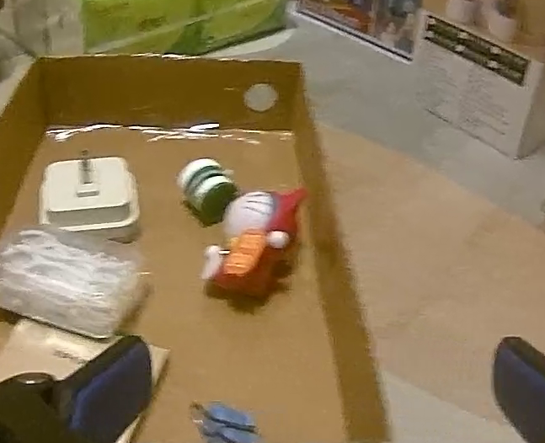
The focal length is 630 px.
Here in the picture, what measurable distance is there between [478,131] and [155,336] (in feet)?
1.121

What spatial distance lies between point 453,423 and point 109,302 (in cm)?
19.1

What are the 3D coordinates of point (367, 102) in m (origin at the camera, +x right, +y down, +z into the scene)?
(0.087, -0.110, 0.570)

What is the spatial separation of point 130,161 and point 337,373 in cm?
23.6

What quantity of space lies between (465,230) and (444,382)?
0.462 ft

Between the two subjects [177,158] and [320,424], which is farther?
[177,158]

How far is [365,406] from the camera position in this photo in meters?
0.266

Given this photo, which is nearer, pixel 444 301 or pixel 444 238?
pixel 444 301

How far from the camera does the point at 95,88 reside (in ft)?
1.574

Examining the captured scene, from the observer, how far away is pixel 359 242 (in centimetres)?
41.6

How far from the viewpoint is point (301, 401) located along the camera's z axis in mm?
313

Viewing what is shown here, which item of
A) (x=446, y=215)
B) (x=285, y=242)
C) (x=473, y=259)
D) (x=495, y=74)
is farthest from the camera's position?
(x=495, y=74)

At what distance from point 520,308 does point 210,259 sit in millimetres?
195

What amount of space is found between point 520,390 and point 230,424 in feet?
0.610

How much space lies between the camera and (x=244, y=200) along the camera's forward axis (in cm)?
37.0

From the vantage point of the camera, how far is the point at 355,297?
29.2 cm

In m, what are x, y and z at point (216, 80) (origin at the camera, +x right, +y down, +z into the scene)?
(-0.045, -0.110, 0.485)

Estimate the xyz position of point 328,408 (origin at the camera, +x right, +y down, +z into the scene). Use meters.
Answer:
(0.027, 0.096, 0.310)

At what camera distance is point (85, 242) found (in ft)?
1.164

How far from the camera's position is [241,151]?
1.603 feet

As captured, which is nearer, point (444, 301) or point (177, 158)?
point (444, 301)

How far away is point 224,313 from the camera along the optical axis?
0.357 metres

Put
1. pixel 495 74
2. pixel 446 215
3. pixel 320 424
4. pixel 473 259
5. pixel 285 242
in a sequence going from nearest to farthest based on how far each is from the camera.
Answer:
pixel 320 424
pixel 285 242
pixel 473 259
pixel 446 215
pixel 495 74
